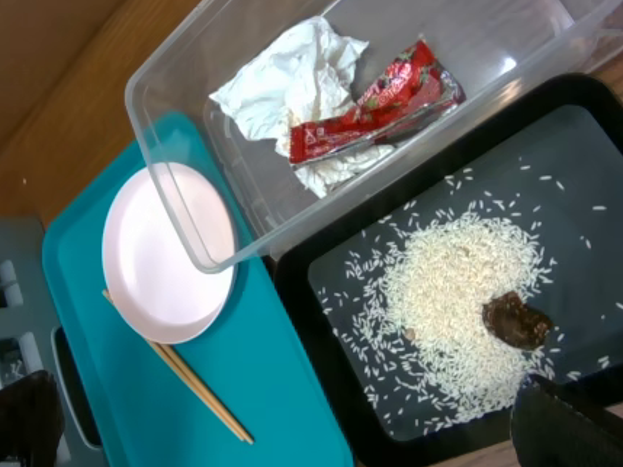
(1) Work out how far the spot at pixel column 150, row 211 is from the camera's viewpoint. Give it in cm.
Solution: The camera is 51.1 cm from the spot at pixel column 150, row 211.
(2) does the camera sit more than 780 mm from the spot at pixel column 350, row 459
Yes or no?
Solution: no
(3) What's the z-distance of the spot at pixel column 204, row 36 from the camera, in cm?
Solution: The camera is 37.1 cm from the spot at pixel column 204, row 36.
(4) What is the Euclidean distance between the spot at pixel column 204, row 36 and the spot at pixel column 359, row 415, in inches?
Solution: Looks like 13.1 in.
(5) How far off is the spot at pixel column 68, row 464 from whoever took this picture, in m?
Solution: The camera is 0.500 m from the spot at pixel column 68, row 464.
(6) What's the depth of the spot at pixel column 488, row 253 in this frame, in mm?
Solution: Its depth is about 347 mm.
